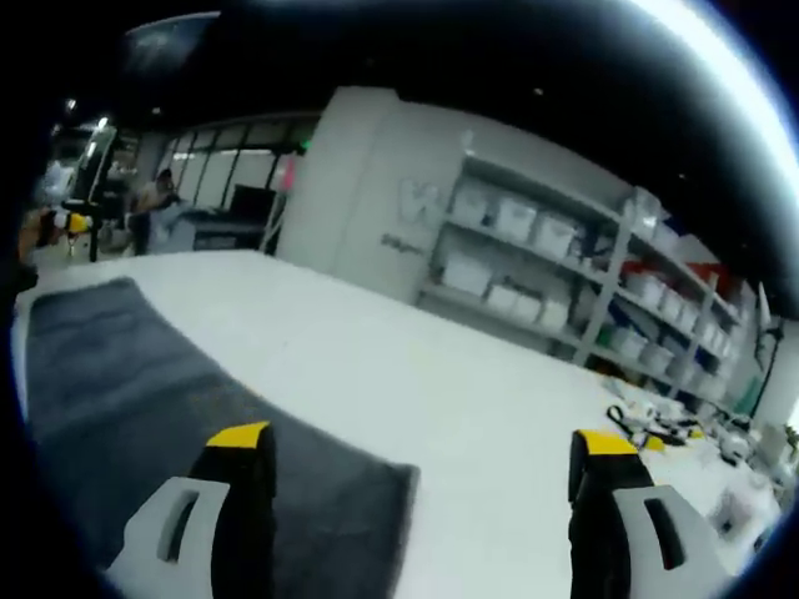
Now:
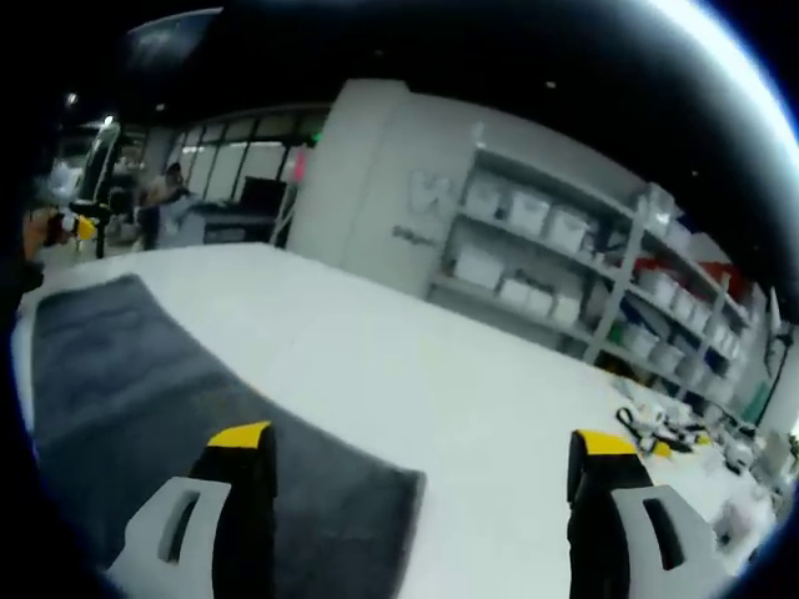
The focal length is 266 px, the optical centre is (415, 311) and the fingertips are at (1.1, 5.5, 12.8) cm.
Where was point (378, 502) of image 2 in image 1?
[373, 496]
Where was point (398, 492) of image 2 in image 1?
[393, 486]
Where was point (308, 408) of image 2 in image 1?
[302, 408]
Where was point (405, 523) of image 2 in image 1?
[399, 515]
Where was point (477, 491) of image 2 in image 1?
[470, 486]
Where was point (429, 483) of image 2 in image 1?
[422, 478]
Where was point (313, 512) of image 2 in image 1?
[308, 508]
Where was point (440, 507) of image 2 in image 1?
[434, 501]
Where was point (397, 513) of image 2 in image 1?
[392, 506]
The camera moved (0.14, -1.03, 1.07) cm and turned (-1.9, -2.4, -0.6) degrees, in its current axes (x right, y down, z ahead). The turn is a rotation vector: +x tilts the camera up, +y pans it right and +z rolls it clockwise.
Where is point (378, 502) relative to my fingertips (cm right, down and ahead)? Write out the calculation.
In image 1: (373, 496)
Lens distortion: too large to triangulate
Estimated depth: about 19.7 cm
Right of the camera: about -3.4 cm
Down from the camera: about 17.6 cm
Offset = (right, down, depth) - fingertips = (-3.4, 17.6, 19.7) - (1.1, 5.5, 12.8) = (-4.5, 12.1, 6.9) cm
Between the fingers? no
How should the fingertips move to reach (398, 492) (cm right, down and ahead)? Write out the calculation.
In image 1: (393, 486)
Lens distortion: too large to triangulate
Estimated depth: about 21.4 cm
Right of the camera: about -1.6 cm
Down from the camera: about 17.6 cm
Offset = (right, down, depth) - fingertips = (-1.6, 17.6, 21.4) - (1.1, 5.5, 12.8) = (-2.7, 12.1, 8.6) cm
Between the fingers? no
